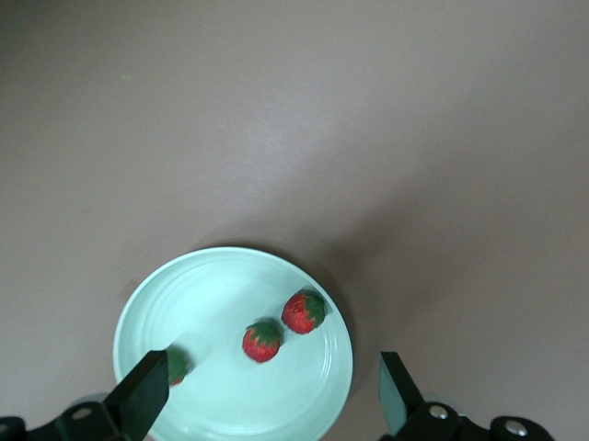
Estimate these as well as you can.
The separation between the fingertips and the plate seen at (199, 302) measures 0.16 m.
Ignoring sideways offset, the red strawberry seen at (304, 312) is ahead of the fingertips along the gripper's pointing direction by 0.11 m.
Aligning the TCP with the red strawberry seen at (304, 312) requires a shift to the right.
